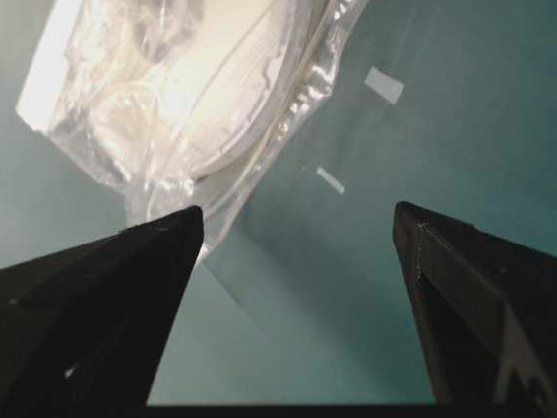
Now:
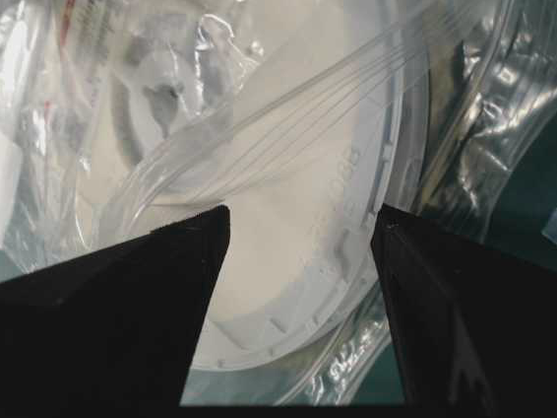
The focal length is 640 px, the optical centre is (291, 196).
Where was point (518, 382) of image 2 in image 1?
on the gripper
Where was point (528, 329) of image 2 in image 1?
on the gripper
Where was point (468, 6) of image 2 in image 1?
out of view
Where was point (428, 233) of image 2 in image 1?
on the gripper
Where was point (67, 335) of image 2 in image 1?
on the gripper
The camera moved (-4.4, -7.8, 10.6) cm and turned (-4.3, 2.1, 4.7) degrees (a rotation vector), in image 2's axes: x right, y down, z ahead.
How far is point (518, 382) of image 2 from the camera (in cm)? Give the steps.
In image 1: it moves with the camera, so can't triangulate
Estimated depth ≈ 7.6 cm
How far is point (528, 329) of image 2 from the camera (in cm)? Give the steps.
In image 1: it moves with the camera, so can't triangulate
Estimated depth ≈ 7.8 cm
